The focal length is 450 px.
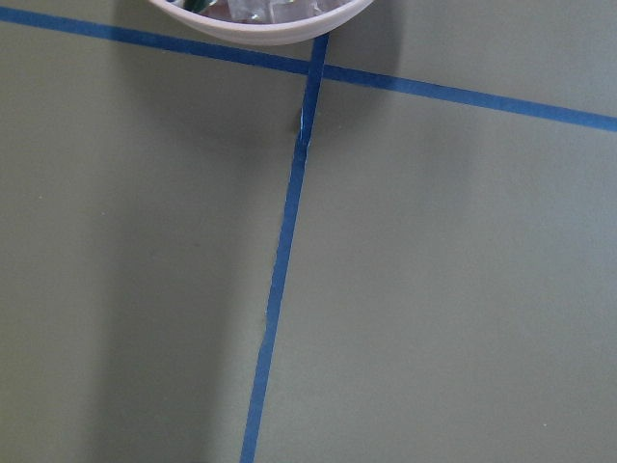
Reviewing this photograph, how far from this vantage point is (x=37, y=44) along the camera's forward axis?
31.6 cm

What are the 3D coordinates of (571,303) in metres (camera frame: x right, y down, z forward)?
(0.195, 0.055, 0.333)

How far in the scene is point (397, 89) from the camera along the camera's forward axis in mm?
323

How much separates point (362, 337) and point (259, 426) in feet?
0.334

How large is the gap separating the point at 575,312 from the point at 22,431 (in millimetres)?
421

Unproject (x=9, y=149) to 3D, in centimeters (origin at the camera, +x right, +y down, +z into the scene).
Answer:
(-21.6, -5.8, 32.0)

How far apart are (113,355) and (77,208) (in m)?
0.110

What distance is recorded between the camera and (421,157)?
12.81 inches

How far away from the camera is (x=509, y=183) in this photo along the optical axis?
1.075 feet

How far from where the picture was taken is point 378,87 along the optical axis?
0.322 metres

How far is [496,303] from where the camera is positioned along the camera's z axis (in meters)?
0.332

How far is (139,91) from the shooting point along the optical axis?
0.319 metres

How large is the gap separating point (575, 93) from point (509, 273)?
14.0 cm

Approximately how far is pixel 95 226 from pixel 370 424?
25.0 cm

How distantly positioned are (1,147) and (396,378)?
0.334 metres

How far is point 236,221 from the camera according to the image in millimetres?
325

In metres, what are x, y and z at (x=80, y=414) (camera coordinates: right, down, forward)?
(-0.170, 0.136, 0.329)

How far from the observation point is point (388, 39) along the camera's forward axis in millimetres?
321
